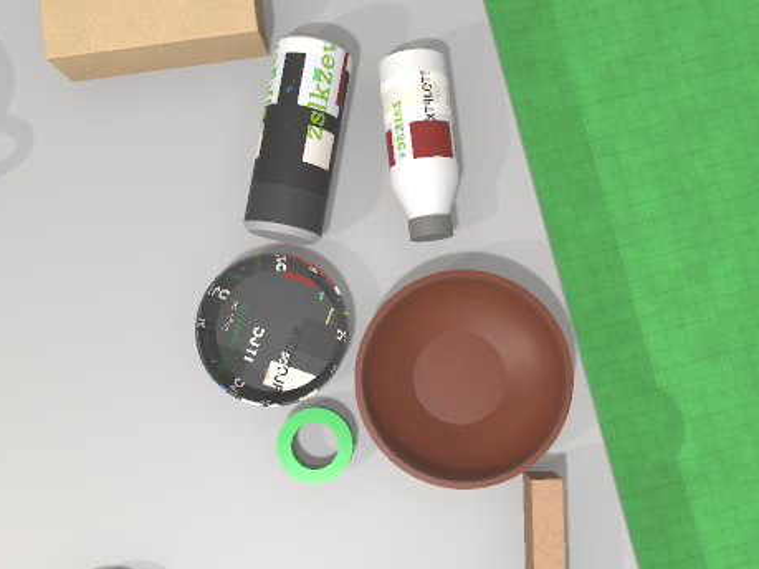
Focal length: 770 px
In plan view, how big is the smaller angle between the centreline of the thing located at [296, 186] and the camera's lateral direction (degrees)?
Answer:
Approximately 80°.
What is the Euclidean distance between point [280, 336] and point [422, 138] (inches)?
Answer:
Approximately 7 inches.
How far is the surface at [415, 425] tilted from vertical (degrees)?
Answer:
Approximately 62°.
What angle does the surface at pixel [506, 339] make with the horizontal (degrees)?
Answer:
Approximately 25°.
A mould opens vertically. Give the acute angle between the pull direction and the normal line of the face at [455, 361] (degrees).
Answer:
Approximately 0°.
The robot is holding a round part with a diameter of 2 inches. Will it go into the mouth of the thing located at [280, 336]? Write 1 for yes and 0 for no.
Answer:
1
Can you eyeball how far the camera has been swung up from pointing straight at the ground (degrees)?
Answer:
Approximately 6°.
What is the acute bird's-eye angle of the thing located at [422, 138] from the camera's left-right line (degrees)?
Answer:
Approximately 84°.
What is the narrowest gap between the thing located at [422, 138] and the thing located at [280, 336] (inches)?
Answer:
Approximately 2 inches.
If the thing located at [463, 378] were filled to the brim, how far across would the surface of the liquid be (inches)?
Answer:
Approximately 5 inches.
